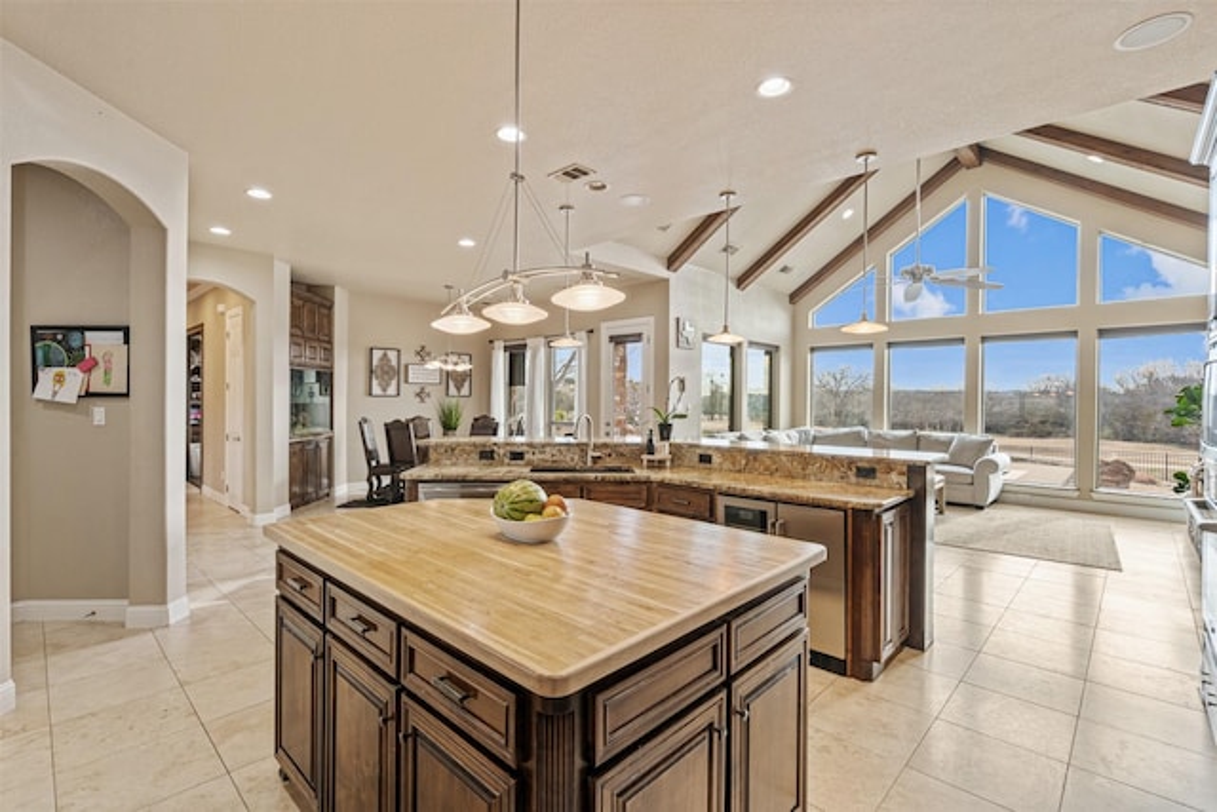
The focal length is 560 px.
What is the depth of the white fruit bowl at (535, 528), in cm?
175.0
